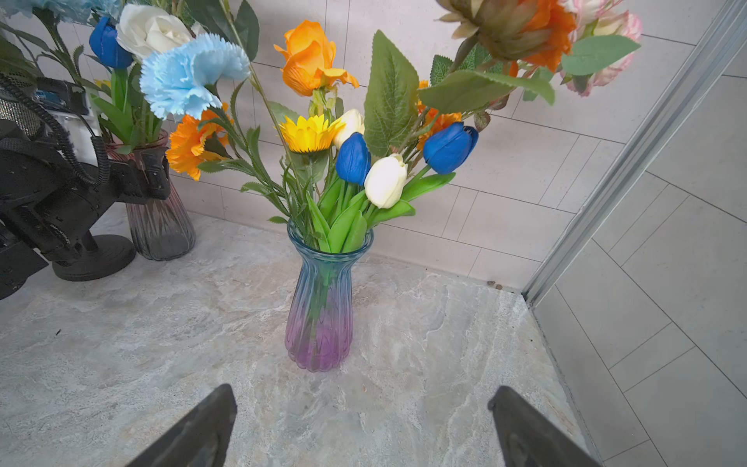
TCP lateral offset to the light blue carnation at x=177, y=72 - left by 4.8 inches
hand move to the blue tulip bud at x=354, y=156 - left by 0.4 inches / up by 1.9 inches / forward by 7.1 inches
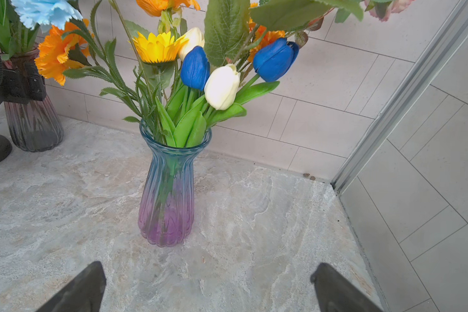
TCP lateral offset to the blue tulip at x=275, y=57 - right by 2.4 inches
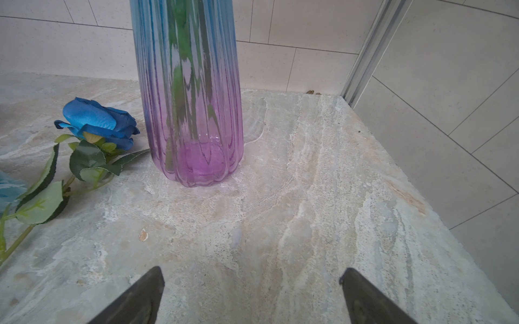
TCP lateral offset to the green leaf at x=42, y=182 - left by 8.2 inches
